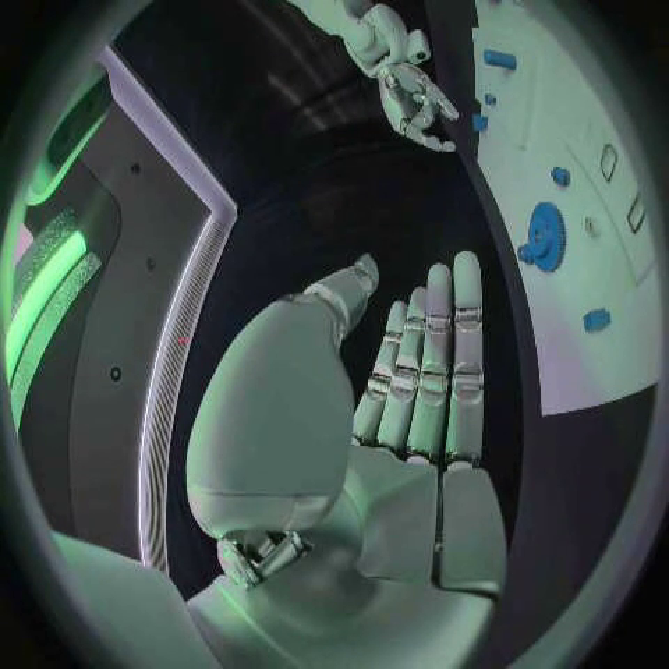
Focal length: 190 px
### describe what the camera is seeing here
A fisheye wrist view shows a pale robotic hand over a dark surface, with a second robot hand at the top, blue parts on a white surface at right and a glowing green strip at left.

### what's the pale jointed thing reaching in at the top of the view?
It's another robotic hand.

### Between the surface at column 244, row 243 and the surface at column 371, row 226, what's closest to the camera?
the surface at column 371, row 226

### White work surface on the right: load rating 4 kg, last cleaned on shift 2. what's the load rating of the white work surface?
4 kg

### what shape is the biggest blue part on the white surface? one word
Round

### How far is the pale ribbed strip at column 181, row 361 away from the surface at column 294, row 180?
1.235 m

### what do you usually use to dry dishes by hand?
A tea towel

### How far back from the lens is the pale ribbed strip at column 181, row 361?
0.972 m

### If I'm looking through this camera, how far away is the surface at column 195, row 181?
1.041 m

